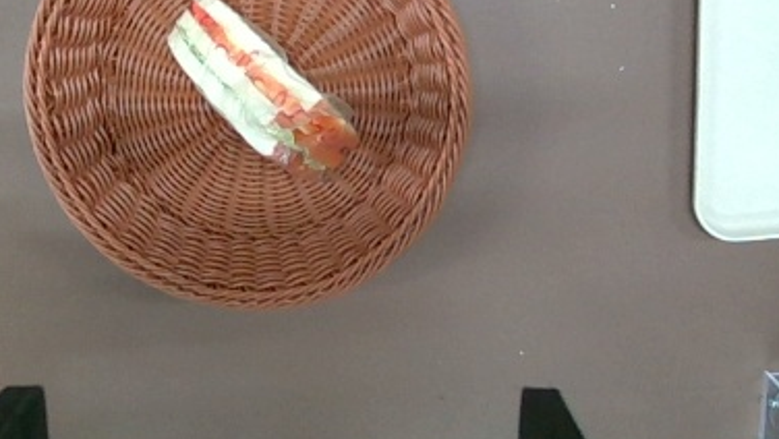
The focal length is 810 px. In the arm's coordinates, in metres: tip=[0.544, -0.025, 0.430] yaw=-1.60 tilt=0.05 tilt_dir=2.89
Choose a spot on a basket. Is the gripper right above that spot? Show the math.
Basket: pixel (152, 174)
Going straight down, the gripper lands at: (330, 125)
Offset right in the image: about -0.133 m
Offset up in the image: about -0.058 m
Image right, in the arm's axes = (cos(yaw), sin(yaw)) = (cos(-1.60), sin(-1.60)) = (-0.029, -1.000)
Image up, in the arm's axes = (-sin(yaw), cos(yaw)) = (1.000, -0.029)
Move = offset right * image right + offset up * image up = -0.133 * (-0.029, -1.000) + (-0.058) * (1.000, -0.029) = (-0.054, 0.135) m
Goal = tip + move = (0.544, -0.025) + (-0.054, 0.135) = (0.490, 0.110) m
Distance to move = sqrt((-0.054)^2 + 0.135^2) = 0.145 m
Lined up (within 0.02 m)? 0.145 >= 0.02, so no
